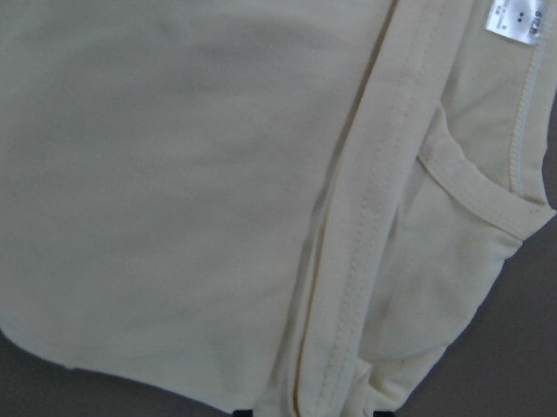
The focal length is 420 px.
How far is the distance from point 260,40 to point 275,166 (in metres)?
0.054

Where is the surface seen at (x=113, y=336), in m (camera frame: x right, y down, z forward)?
(-0.070, 0.055, 0.181)

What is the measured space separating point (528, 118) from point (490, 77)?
27 mm

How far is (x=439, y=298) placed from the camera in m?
0.196

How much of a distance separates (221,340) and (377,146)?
0.110 m

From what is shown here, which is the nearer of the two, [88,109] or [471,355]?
[88,109]

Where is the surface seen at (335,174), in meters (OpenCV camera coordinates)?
(0.025, -0.015, 0.188)

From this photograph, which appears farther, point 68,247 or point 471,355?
point 471,355

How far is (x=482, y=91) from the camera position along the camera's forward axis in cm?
19.5

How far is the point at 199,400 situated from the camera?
18.6cm

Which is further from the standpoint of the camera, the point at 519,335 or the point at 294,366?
the point at 519,335

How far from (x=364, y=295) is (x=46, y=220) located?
0.457 ft

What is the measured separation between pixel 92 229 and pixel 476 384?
0.190 m

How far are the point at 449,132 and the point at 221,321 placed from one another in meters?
0.133

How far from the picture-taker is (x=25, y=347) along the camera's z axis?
0.179m

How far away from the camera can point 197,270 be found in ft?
0.599

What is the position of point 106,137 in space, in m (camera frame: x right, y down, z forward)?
(-0.072, -0.030, 0.176)

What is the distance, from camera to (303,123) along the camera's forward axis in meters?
0.186

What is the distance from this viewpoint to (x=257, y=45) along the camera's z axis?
0.181 metres

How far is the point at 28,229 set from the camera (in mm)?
176

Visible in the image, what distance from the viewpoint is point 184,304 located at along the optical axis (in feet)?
0.601
